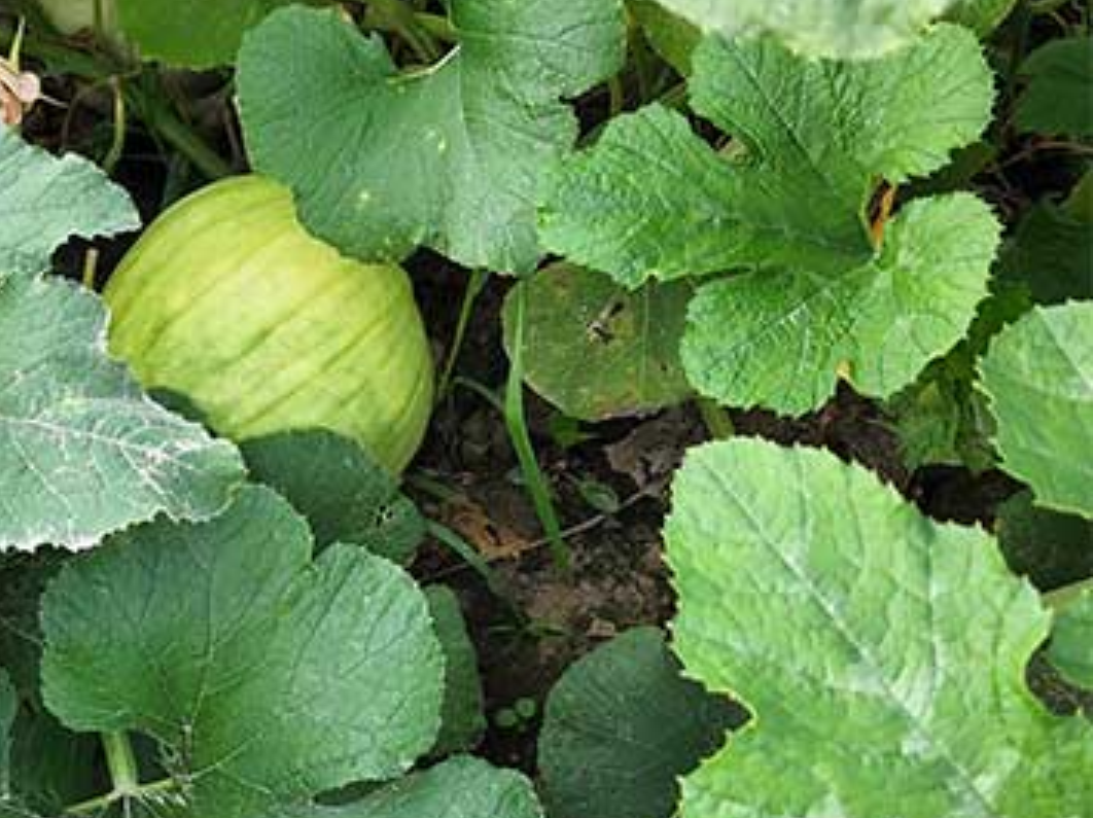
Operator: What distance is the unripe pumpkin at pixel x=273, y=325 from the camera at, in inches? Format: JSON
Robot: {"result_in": 67.8}
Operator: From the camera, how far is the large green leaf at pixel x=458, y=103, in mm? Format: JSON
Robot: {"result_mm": 1650}
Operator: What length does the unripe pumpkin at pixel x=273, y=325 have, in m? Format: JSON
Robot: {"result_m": 0.182}
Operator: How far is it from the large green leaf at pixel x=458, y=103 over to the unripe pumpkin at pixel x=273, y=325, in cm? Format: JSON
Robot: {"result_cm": 16.8}
